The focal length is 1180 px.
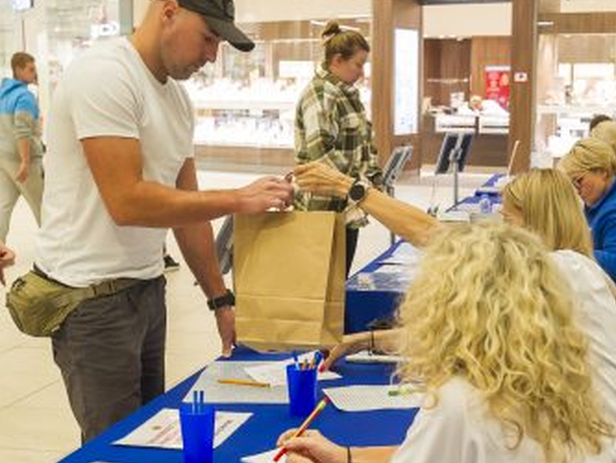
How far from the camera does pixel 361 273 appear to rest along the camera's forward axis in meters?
3.94

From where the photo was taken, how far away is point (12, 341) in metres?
6.47

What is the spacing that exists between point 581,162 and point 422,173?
1339 centimetres

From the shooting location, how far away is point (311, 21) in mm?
19453

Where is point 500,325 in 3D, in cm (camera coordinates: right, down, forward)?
(28, 13, 168)

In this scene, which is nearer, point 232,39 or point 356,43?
point 232,39

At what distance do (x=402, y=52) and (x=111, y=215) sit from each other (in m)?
13.9

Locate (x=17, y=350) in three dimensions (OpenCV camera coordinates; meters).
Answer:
(-1.51, 0.63, 6.22)

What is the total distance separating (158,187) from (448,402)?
1144mm

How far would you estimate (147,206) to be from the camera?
2.58 metres

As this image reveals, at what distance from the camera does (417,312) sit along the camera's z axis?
1.77 meters

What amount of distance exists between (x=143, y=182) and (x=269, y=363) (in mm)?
559

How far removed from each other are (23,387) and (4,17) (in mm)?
26056

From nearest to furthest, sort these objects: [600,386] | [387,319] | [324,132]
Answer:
1. [600,386]
2. [387,319]
3. [324,132]

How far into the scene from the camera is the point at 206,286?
3.10 m

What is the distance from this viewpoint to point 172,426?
236cm

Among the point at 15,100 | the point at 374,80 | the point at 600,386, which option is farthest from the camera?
the point at 374,80

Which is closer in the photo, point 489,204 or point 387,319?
point 387,319

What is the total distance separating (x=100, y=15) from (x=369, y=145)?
17172 millimetres

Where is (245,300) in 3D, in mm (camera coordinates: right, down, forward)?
(-143, 159, 2698)

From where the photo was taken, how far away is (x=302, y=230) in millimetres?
2662

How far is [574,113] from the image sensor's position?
53.5 feet

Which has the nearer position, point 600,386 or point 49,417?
point 600,386
